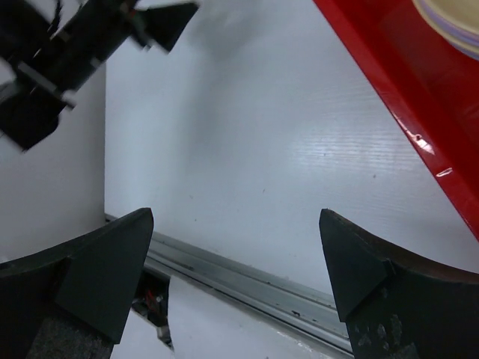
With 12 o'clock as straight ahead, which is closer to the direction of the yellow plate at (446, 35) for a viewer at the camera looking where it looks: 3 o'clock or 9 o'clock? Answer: 3 o'clock
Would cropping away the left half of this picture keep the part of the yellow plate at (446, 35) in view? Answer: yes
